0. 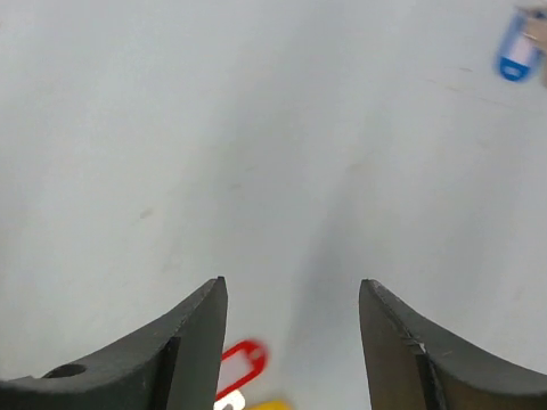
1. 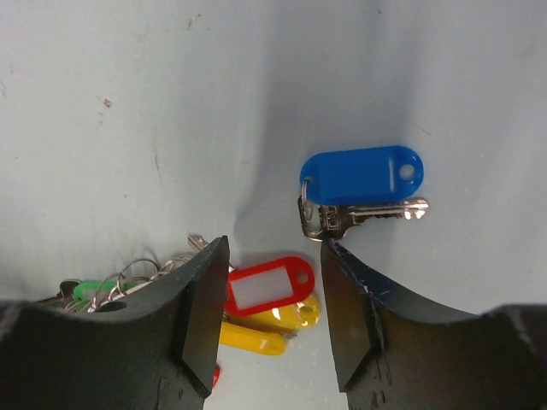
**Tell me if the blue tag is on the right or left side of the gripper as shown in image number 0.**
Right.

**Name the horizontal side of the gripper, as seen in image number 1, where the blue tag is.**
Right.

